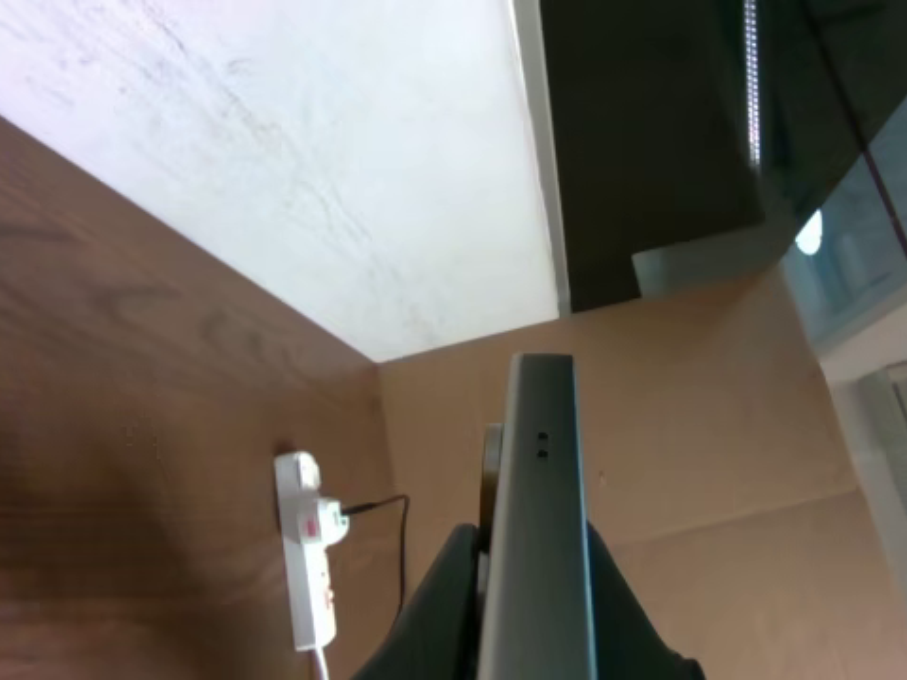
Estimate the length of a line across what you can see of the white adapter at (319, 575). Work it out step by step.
Real size ≈ 20.4 cm
Endpoints: (306, 453), (327, 642)
Size in pixels = √((327 - 306)² + (642 - 453)²) = 190 px
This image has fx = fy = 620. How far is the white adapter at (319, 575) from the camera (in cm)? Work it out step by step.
Distance = focal length × real size / size in pixels = 620 × 20.4 / 190 = 66.6 cm
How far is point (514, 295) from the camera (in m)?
0.982
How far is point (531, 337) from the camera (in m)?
1.130
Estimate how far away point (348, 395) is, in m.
0.982
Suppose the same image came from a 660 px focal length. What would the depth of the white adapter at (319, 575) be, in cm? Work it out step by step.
Distance = focal length × real size / size in pixels = 660 × 20.4 / 190 = 70.9 cm
